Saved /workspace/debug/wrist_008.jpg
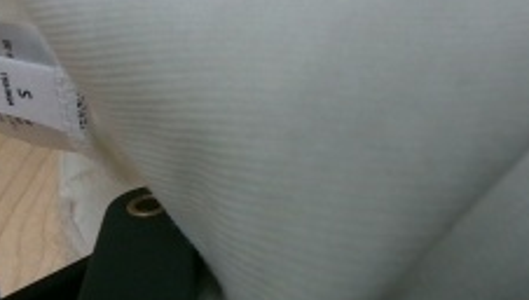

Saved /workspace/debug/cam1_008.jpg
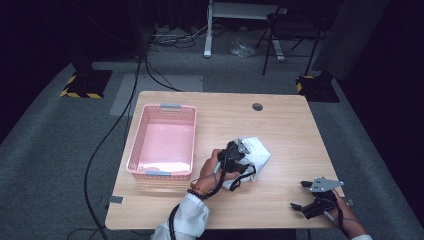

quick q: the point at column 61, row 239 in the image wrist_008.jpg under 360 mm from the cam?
yes

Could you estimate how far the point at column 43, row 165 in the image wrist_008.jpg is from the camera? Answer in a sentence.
The point at column 43, row 165 in the image wrist_008.jpg sits 175 mm from the camera.

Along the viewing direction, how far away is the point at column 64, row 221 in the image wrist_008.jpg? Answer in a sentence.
The camera's distance to the point at column 64, row 221 in the image wrist_008.jpg comes out to 167 mm.

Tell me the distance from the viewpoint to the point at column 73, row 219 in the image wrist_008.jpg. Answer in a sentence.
The point at column 73, row 219 in the image wrist_008.jpg is at a depth of 164 mm.

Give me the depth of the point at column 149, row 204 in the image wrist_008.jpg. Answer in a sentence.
By my estimate, the point at column 149, row 204 in the image wrist_008.jpg is 84 mm from the camera.

